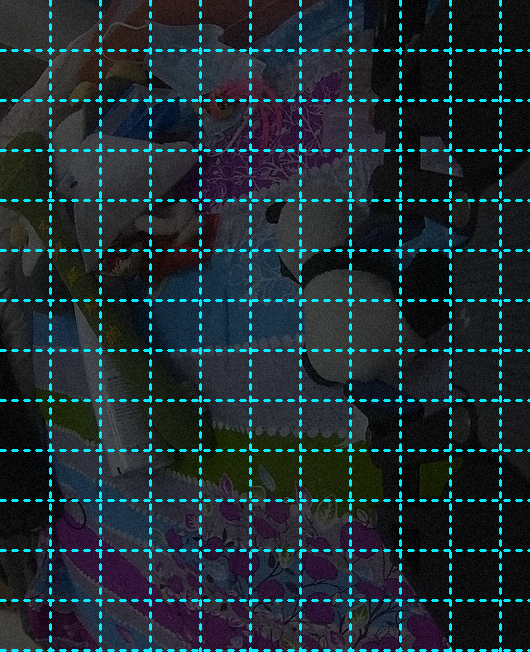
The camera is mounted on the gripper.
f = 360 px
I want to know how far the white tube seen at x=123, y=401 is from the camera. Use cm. 28.5 centimeters
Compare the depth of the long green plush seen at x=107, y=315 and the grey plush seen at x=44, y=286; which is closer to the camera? The long green plush
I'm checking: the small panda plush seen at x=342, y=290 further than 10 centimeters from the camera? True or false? True
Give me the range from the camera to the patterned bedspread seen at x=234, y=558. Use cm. 22.9 centimeters
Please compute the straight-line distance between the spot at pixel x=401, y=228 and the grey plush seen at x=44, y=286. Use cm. 38.8 centimeters
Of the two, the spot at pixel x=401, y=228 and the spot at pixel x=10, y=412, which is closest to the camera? The spot at pixel x=401, y=228
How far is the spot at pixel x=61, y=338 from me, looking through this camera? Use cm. 44.6 centimeters
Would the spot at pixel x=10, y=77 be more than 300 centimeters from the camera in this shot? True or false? False
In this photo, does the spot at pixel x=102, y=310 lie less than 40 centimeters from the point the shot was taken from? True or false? True
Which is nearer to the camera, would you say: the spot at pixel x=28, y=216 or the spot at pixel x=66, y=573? The spot at pixel x=28, y=216
